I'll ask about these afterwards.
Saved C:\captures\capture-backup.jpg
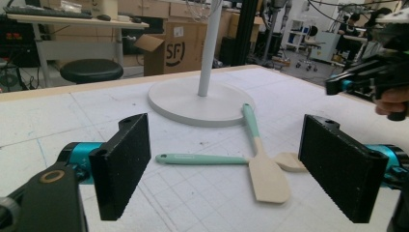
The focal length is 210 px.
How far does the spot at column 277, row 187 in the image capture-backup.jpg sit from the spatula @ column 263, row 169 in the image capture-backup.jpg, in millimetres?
approximately 27 millimetres
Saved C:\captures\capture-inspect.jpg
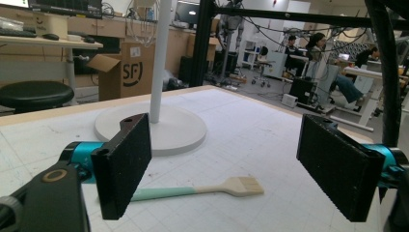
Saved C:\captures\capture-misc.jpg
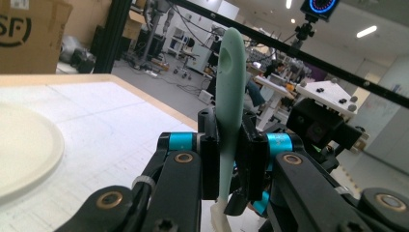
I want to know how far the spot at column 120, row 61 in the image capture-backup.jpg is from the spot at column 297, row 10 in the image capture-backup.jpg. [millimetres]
approximately 3930 millimetres
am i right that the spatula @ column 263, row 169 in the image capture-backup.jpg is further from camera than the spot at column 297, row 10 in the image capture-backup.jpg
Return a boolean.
false
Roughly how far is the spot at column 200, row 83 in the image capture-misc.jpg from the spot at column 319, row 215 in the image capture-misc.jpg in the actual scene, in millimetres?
approximately 4106 millimetres
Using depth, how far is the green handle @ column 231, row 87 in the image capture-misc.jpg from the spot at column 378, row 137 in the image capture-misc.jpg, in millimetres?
approximately 6679 millimetres
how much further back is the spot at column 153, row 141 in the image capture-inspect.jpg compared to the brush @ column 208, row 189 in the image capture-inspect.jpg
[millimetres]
approximately 74 millimetres
